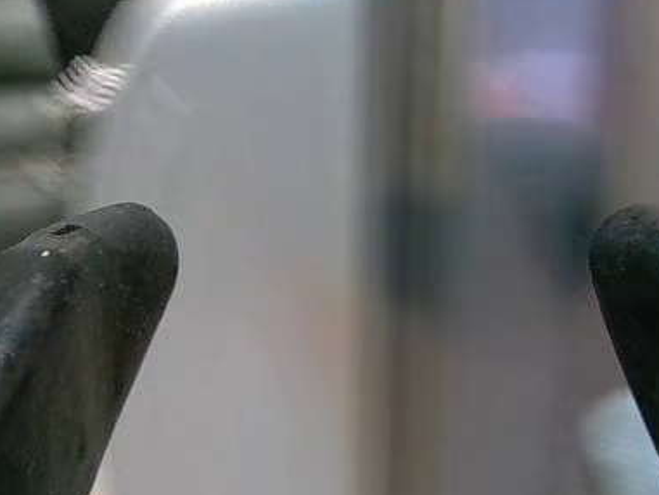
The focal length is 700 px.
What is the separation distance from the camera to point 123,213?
3.71 inches

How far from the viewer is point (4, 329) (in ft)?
0.206

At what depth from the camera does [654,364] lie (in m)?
0.083

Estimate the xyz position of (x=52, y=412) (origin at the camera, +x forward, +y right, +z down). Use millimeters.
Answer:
(66, -26, 15)

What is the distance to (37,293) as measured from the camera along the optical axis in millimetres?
68

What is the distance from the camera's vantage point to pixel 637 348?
88 mm

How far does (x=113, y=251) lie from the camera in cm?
8.3

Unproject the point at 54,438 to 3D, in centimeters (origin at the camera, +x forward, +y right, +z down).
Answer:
(6.7, -2.6, 1.8)

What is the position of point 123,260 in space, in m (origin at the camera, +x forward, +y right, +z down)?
(0.085, -0.025, 0.001)

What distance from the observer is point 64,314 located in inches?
2.72

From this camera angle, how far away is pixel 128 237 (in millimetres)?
89

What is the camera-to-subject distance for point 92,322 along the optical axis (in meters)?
0.075
